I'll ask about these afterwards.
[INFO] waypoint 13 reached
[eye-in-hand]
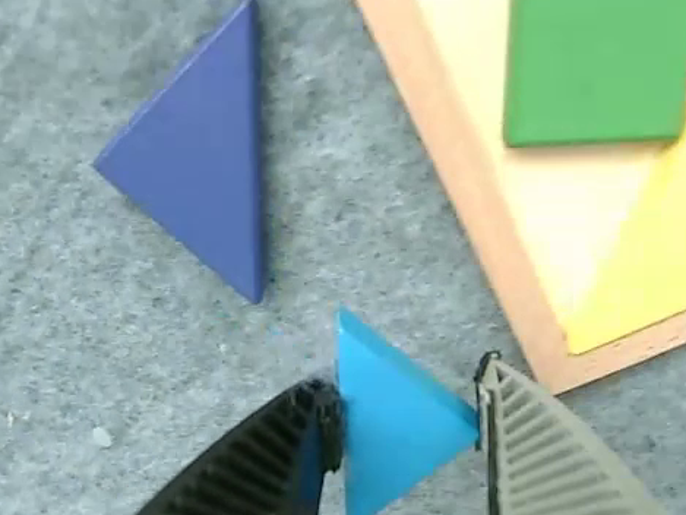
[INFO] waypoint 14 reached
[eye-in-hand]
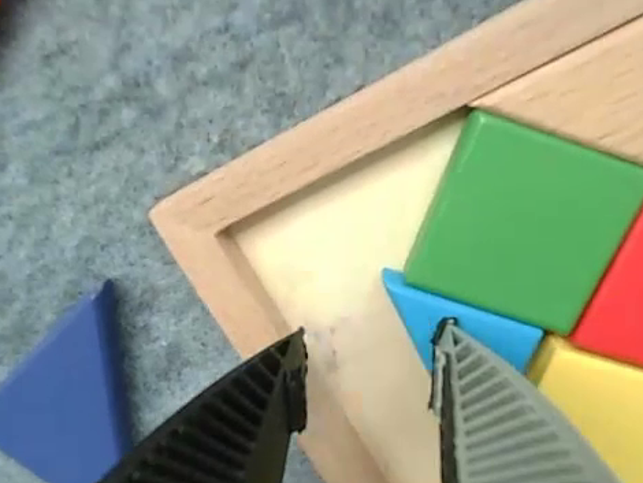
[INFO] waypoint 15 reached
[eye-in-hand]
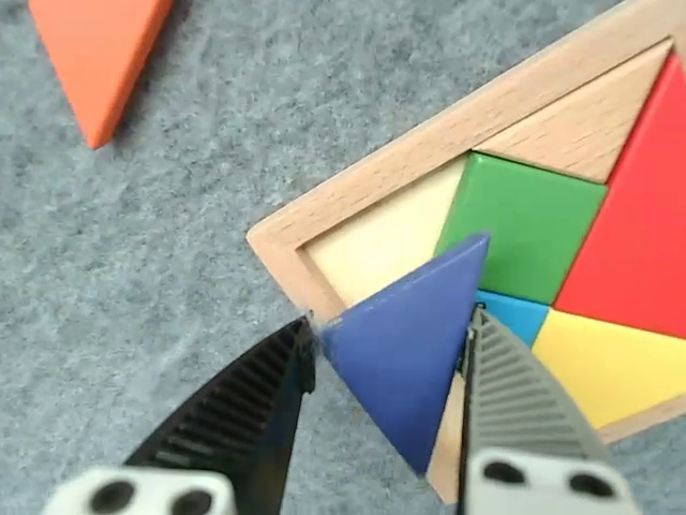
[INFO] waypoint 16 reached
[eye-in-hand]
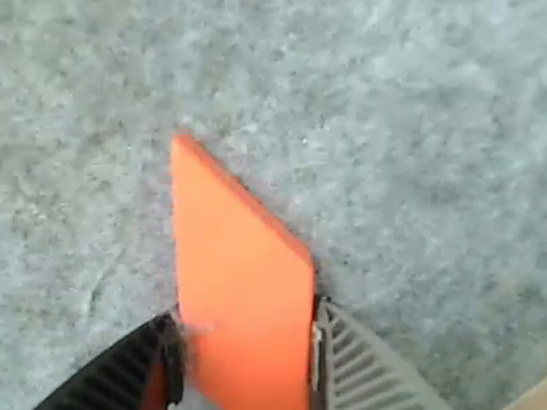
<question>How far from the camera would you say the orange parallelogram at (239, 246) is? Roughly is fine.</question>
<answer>The camera is 10 centimeters from the orange parallelogram at (239, 246).</answer>
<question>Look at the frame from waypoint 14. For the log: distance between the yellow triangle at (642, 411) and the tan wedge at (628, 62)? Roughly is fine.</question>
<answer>About 7 centimeters, straight-line.</answer>
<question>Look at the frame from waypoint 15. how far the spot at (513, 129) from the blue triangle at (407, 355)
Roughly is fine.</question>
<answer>6 centimeters</answer>
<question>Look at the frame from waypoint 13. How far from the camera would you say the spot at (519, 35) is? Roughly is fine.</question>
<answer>Close to 13 centimeters.</answer>
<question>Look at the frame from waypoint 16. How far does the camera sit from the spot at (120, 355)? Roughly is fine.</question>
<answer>10 centimeters from the camera.</answer>
